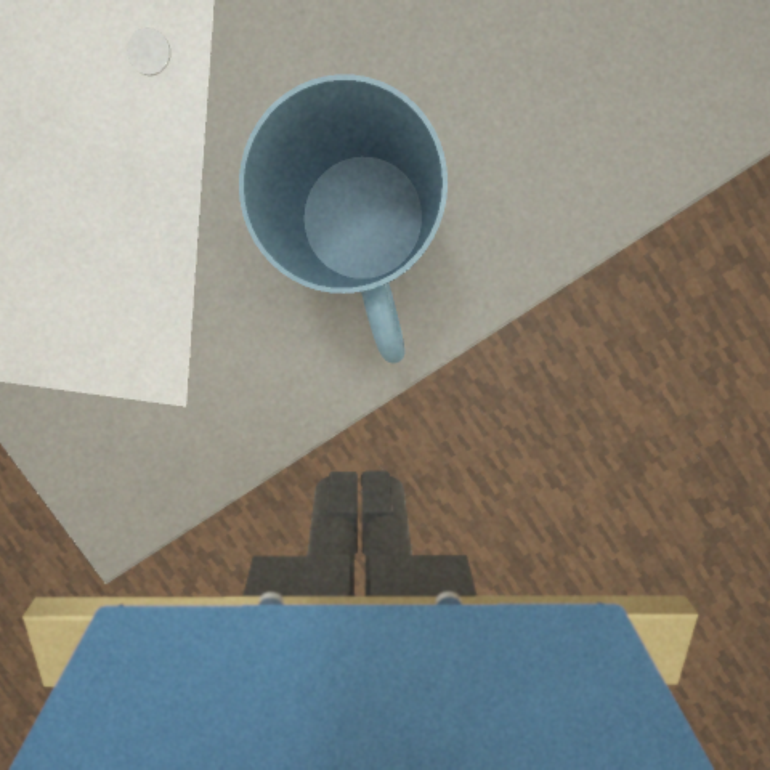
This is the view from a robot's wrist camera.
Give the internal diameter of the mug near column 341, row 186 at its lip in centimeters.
about 7.1 centimetres
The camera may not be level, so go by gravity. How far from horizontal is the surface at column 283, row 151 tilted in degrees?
about 88°
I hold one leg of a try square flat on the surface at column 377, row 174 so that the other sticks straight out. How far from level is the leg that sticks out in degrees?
about 90°
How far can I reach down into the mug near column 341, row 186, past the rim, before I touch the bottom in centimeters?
about 9.4 centimetres
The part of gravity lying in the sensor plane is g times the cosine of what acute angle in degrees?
about 81°
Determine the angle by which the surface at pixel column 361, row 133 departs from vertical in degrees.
about 4°
